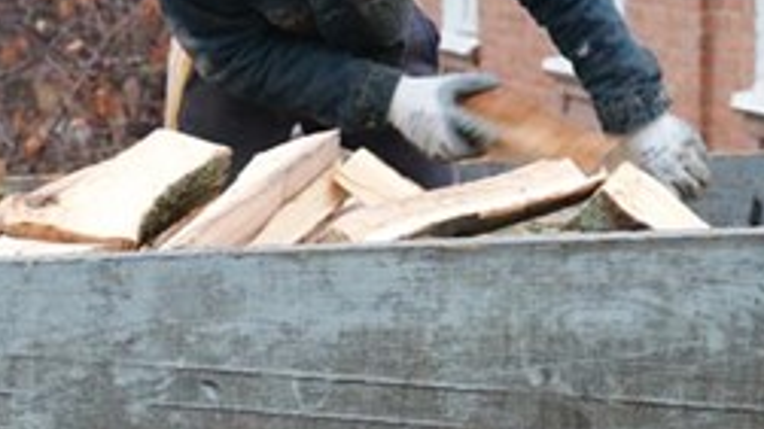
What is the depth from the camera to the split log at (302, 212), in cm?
346.5
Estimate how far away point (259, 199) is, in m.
3.385
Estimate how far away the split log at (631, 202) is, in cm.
328.1
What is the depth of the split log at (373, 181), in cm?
363.9
